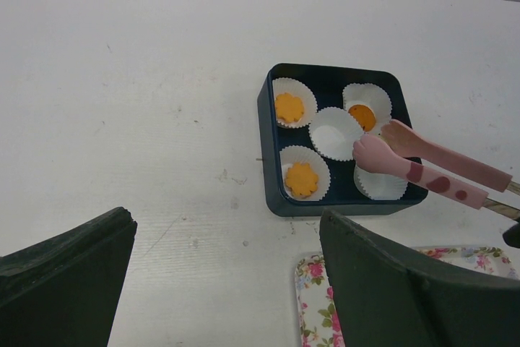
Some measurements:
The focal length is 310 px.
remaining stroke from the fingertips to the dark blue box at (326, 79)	295 millimeters
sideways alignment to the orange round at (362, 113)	Right: 187 millimeters
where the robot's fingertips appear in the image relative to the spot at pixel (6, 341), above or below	Above
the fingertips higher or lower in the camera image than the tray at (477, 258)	Higher
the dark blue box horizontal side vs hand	Right
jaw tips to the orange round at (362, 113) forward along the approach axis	276 millimeters
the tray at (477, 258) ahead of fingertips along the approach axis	97 millimeters
